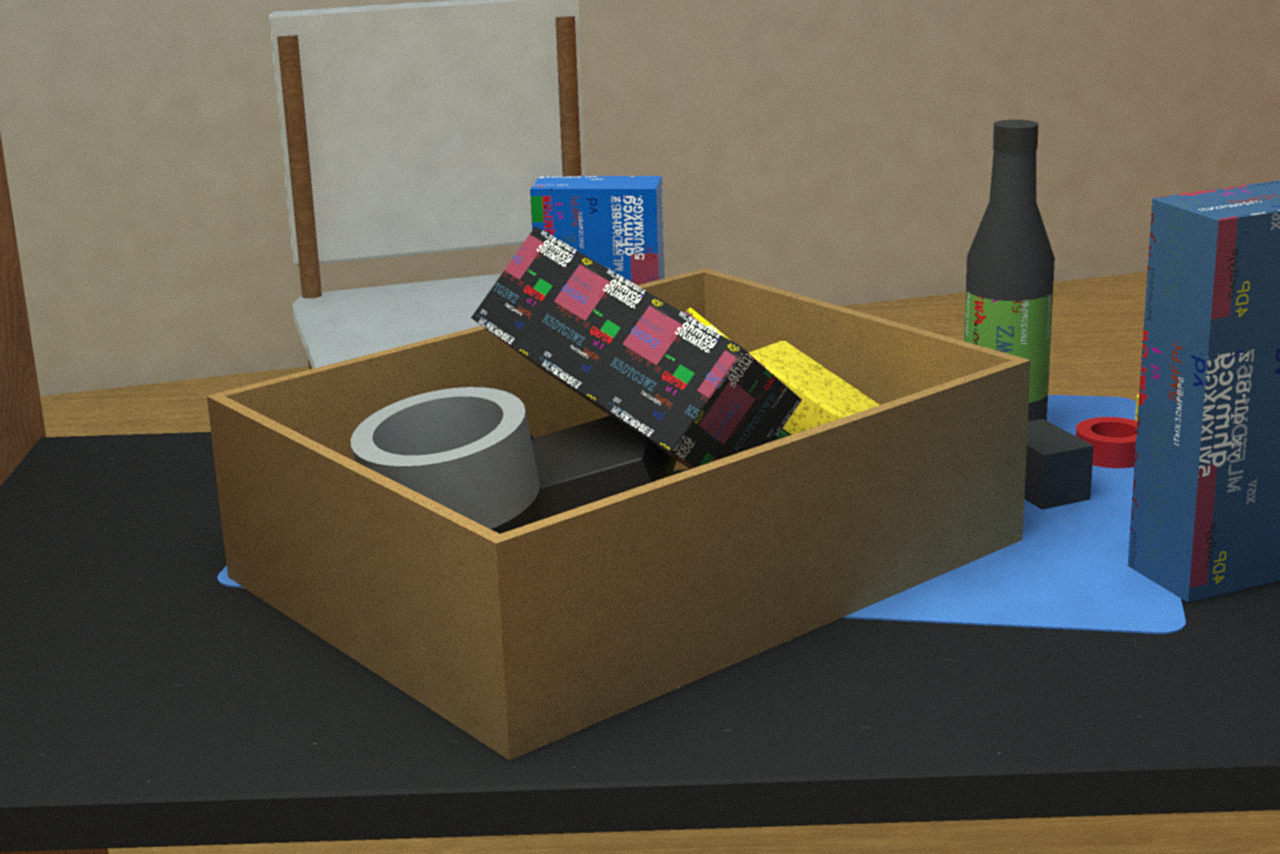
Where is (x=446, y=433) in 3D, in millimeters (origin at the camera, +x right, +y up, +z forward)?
(-115, -4, 1107)

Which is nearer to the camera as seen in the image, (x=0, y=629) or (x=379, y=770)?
(x=379, y=770)

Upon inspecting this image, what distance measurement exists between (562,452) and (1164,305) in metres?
0.36

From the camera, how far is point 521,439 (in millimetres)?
1049

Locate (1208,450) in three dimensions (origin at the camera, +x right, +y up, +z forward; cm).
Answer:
(32.2, -1.3, 105.5)

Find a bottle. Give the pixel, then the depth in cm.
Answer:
(1013, 263), 126.3 cm

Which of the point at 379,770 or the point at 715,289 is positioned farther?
the point at 715,289

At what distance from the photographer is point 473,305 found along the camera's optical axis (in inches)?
99.65

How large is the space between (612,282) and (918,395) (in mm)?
194

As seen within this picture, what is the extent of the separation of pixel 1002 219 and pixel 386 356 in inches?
16.81

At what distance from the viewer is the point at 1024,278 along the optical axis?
1.27 metres

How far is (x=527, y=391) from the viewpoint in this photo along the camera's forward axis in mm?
1267

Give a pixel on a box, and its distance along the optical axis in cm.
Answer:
(634,354), 108.1 cm

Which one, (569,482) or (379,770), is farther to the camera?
(569,482)

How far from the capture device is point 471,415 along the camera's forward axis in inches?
43.26

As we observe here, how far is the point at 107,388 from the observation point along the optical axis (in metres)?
3.69

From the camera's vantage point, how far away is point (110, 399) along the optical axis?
3624mm

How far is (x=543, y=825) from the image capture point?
3.043 feet

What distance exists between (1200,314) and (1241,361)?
38mm
